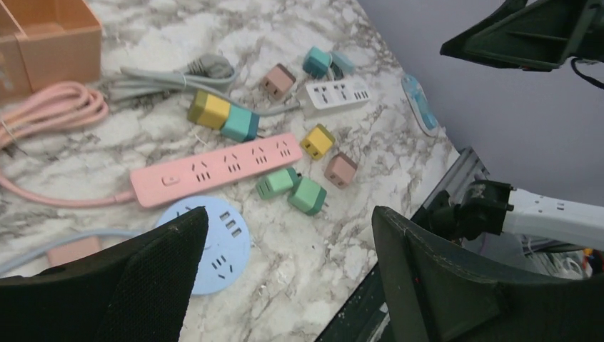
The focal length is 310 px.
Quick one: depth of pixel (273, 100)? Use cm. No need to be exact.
51

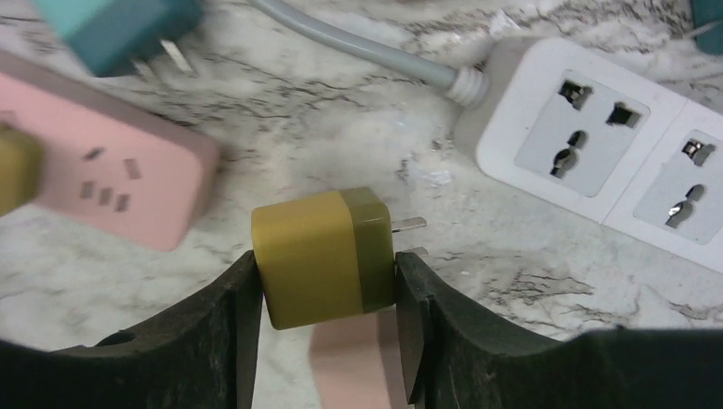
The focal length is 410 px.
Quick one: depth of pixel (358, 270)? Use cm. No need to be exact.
13

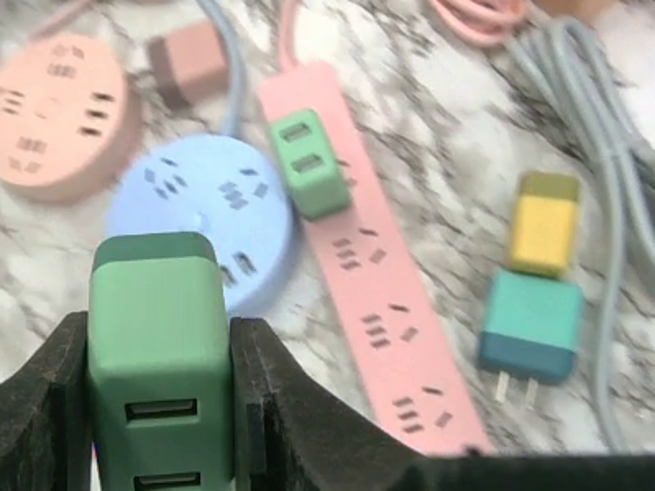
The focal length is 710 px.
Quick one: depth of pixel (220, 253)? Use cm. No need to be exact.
38

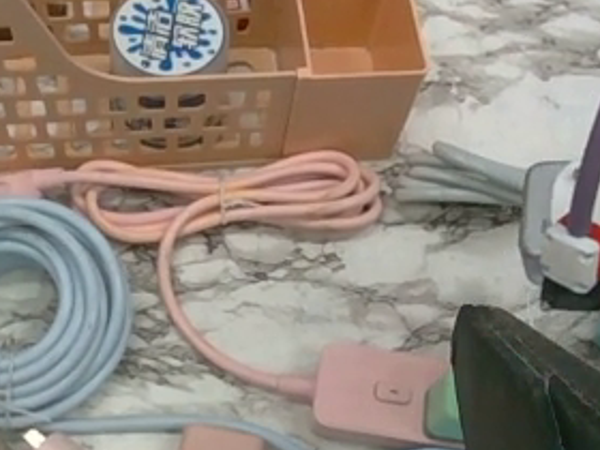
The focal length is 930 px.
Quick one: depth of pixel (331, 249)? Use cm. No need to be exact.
53

